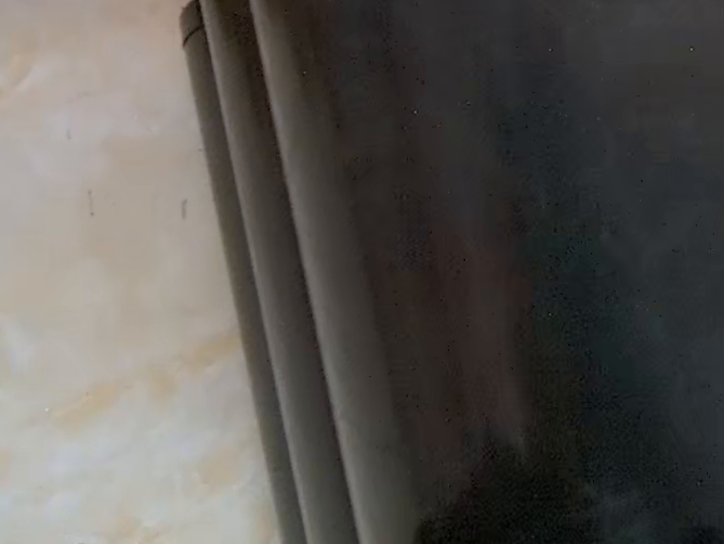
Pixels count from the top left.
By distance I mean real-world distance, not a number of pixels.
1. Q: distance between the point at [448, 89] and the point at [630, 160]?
They're about 2.8 centimeters apart.
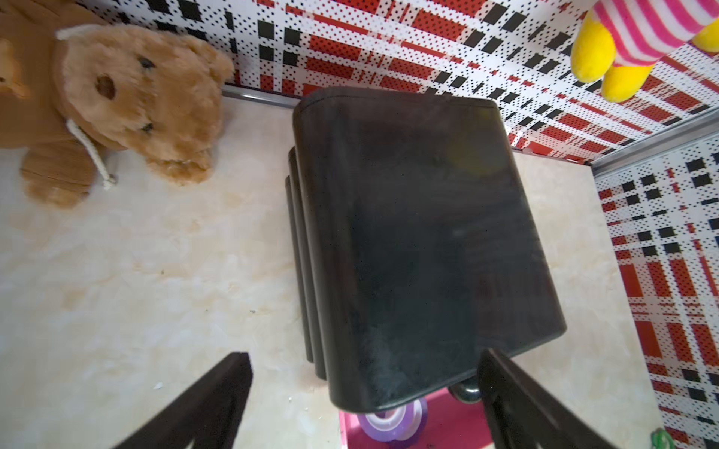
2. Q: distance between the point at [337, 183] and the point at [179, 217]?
They're about 22.2 centimeters apart.
